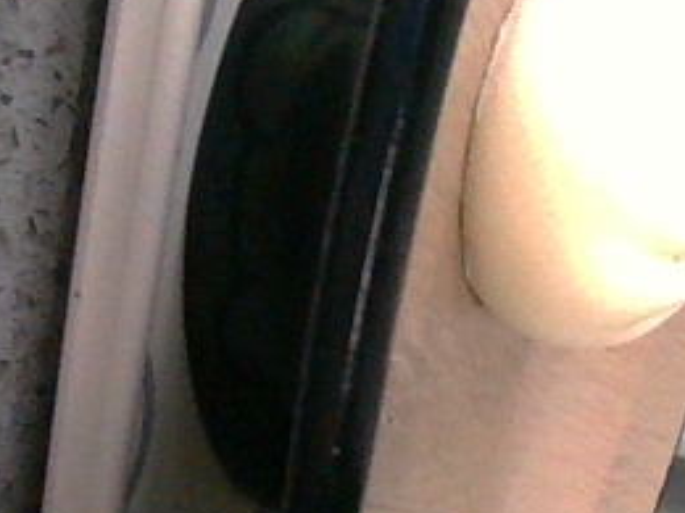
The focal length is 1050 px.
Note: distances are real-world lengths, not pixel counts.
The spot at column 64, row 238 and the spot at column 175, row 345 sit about 2.1 centimetres from each other.
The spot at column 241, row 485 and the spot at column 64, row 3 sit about 7.5 centimetres from each other.
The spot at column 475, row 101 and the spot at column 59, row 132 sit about 5.4 centimetres from each other.
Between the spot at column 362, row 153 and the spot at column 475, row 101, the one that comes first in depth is the spot at column 362, row 153.
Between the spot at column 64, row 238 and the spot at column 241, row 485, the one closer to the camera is the spot at column 64, row 238.
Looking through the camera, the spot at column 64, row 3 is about 11.0 centimetres away.
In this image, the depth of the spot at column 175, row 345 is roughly 12.9 centimetres.
